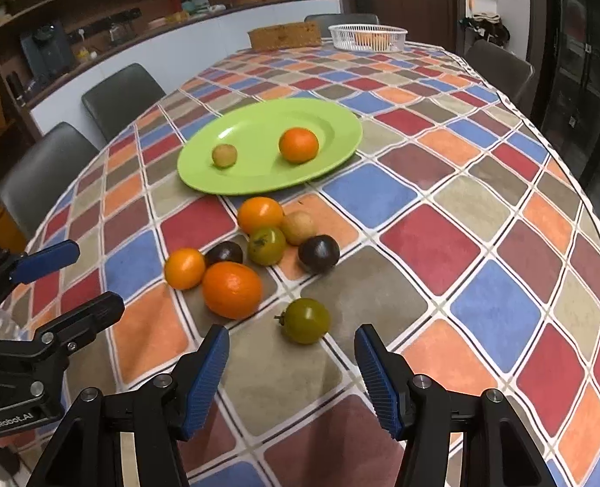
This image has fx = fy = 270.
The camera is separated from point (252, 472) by 4.3 inches.
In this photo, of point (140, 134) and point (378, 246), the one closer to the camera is point (378, 246).
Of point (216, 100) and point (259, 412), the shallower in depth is point (259, 412).
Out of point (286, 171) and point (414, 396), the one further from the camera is point (286, 171).
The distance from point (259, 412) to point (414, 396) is 4.0 inches.
